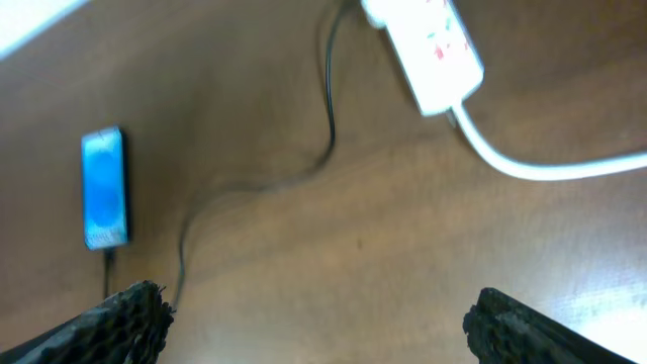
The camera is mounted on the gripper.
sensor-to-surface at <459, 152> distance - 33 centimeters
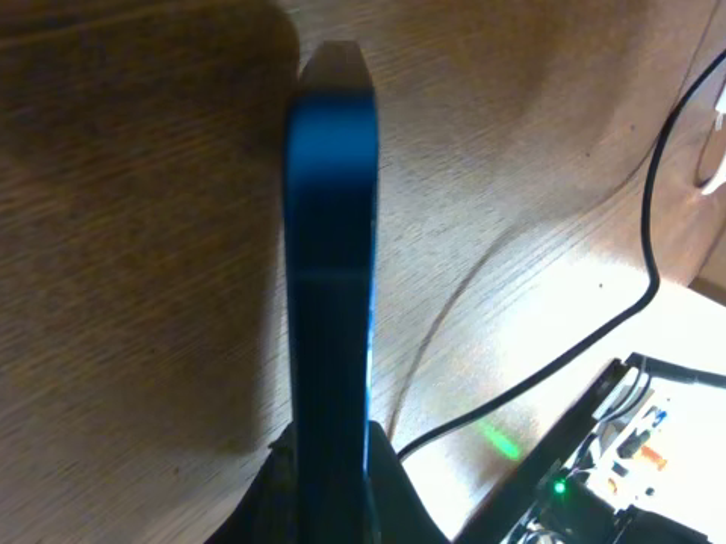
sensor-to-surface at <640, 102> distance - 26 centimeters
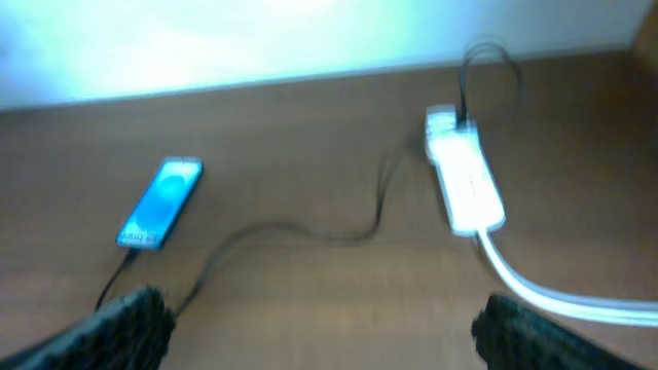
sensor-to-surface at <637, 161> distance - 46 centimeters
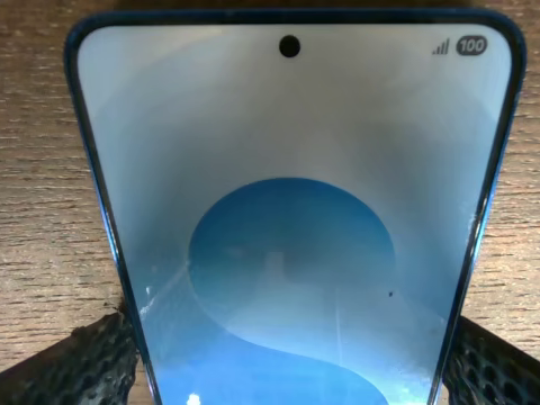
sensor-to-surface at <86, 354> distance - 8 centimeters
